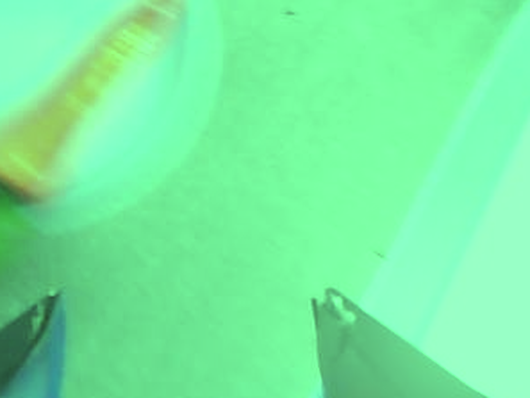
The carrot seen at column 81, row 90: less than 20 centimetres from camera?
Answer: nope
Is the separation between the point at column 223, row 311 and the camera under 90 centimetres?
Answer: yep
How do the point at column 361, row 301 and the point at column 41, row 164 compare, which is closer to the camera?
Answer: the point at column 41, row 164
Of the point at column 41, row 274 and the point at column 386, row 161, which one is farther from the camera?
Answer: the point at column 386, row 161
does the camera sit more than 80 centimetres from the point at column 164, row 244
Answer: nope
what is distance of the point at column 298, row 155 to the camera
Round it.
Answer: 48 centimetres
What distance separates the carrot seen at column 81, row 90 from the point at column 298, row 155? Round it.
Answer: 14 centimetres
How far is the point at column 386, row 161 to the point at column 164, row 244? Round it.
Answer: 14 centimetres
